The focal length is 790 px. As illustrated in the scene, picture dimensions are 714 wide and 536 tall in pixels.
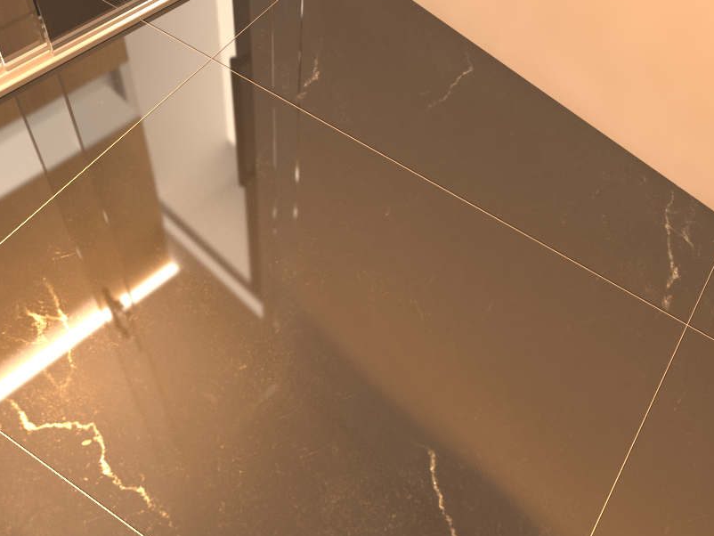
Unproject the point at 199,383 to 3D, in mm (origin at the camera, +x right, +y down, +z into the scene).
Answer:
(-311, 228, 1579)

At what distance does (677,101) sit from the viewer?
1802 mm

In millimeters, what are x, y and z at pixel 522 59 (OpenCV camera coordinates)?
(438, -553, 2071)

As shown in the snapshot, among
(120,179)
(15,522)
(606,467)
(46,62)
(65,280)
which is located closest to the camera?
(15,522)

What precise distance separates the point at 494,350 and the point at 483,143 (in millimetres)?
573

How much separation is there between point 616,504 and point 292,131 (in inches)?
43.9

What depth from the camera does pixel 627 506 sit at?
4.98 ft

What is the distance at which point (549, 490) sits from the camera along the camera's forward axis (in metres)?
1.52

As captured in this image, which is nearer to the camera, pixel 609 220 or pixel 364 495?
pixel 364 495

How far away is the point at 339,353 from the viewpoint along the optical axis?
5.37ft

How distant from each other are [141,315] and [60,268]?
0.21 m

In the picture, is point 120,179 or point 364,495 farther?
point 120,179

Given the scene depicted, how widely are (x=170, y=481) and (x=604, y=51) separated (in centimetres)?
136

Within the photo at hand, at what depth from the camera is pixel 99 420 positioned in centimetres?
152

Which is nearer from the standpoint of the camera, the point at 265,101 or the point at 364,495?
the point at 364,495

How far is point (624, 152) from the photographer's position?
200 centimetres

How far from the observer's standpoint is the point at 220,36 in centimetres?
209

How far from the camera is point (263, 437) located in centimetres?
153

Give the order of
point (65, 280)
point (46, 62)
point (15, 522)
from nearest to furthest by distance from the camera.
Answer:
point (15, 522) < point (65, 280) < point (46, 62)

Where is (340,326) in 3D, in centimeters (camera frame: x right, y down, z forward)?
(-3, 12, 167)

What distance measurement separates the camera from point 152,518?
1.44 m

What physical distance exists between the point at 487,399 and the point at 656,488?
37cm

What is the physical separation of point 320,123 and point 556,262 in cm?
67
